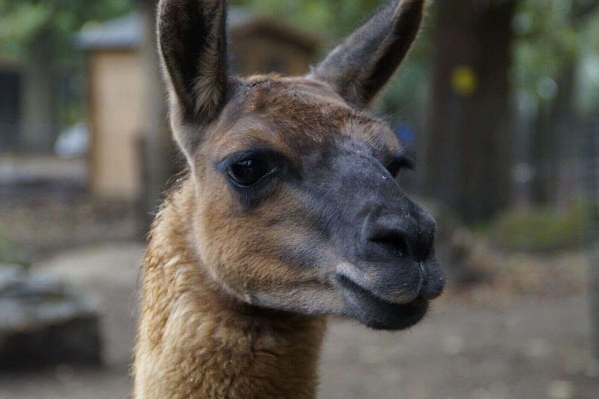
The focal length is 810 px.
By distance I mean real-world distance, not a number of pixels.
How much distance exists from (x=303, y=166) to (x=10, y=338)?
5907 mm

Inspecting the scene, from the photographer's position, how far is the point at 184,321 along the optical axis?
3.24m

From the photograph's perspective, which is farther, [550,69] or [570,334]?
[550,69]

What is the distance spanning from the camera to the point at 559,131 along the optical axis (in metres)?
22.2

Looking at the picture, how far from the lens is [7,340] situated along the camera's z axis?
804 cm

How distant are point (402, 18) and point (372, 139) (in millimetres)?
792

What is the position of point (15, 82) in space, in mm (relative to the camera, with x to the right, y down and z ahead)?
(-16746, -6903, 47594)

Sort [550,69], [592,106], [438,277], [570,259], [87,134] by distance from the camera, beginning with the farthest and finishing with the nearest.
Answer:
[592,106]
[550,69]
[87,134]
[570,259]
[438,277]

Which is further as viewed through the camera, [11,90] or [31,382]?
[11,90]

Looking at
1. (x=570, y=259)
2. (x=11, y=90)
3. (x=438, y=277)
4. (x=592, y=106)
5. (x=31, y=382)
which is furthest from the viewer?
(x=11, y=90)

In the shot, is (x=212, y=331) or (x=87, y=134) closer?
(x=212, y=331)

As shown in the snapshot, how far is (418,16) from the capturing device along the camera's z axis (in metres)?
3.77

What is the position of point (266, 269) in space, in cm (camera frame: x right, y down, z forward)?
(-13, 27, 315)

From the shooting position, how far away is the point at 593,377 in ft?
26.3

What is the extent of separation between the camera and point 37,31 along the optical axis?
3612 centimetres

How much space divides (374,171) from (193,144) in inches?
35.9

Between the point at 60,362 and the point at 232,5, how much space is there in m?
11.7

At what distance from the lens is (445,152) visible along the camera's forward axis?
51.3 feet

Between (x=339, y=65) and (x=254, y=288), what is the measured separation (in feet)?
4.22

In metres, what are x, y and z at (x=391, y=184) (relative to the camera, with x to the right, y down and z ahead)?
(0.34, -0.06, 2.98)

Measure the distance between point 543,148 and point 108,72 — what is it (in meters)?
11.6

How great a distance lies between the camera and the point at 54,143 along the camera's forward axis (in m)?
25.0

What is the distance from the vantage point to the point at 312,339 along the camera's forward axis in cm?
334
